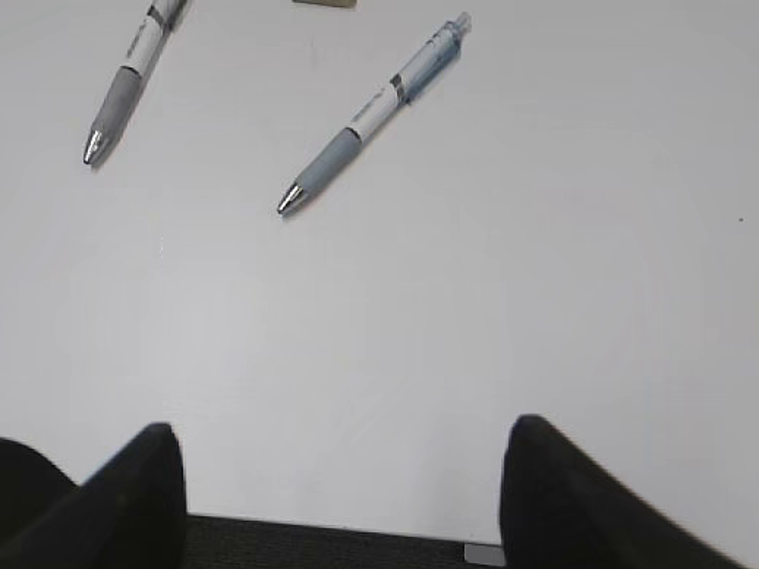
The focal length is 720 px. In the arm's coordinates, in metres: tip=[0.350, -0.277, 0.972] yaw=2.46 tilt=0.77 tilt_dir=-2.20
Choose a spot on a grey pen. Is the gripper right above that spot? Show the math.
Grey pen: pixel (443, 47)
Going straight down, the gripper lands at: (364, 537)
Offset right in the image ≈ 0.044 m
Offset up in the image ≈ 0.236 m
Image right, in the arm's axes = (cos(yaw), sin(yaw)) = (cos(2.46), sin(2.46)) = (-0.777, 0.630)
Image up, in the arm's axes = (-sin(yaw), cos(yaw)) = (-0.630, -0.777)
Move = offset right × image right + offset up × image up = 0.044 × (-0.777, 0.630) + 0.236 × (-0.630, -0.777) = (-0.183, -0.156) m
New position = tip + move = (0.350, -0.277) + (-0.183, -0.156) = (0.167, -0.433) m
Length of the move = √((-0.183)² + (-0.156)²) = 0.240 m
Lined up (within 0.02 m)? 0.240 ≥ 0.02, so no
